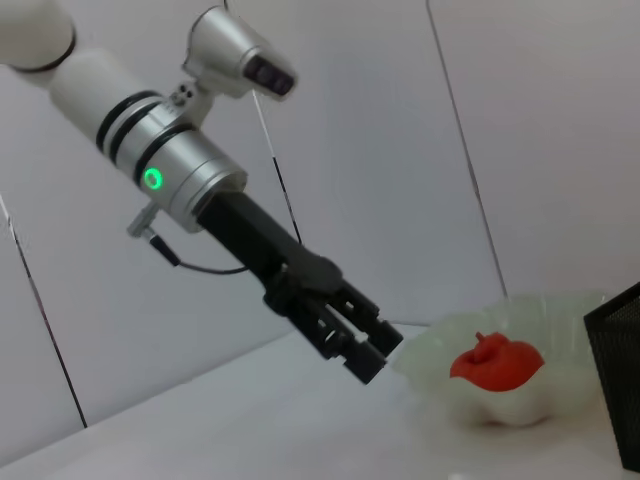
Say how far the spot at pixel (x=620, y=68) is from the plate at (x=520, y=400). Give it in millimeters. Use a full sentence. The estimated distance from the plate at (x=520, y=400) to the spot at pixel (x=620, y=68) is 293 mm.
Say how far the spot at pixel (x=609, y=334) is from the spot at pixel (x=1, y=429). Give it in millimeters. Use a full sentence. The estimated distance from the spot at pixel (x=1, y=429) to the spot at pixel (x=609, y=334) is 822 mm.
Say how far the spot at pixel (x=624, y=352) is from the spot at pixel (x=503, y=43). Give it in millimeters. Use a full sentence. The estimated distance from the spot at pixel (x=503, y=43) to the spot at pixel (x=624, y=352) is 349 mm.
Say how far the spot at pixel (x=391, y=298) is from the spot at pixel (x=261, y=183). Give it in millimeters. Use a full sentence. The estimated distance from the spot at pixel (x=261, y=183) to the spot at pixel (x=391, y=298) is 301 mm.
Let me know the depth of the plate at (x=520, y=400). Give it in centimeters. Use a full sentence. The z-distance from the camera to the plate at (x=520, y=400) is 45.3 cm.
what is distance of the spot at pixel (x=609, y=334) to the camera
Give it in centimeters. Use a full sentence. Seen from the camera, the spot at pixel (x=609, y=334) lies at a depth of 37.9 cm.
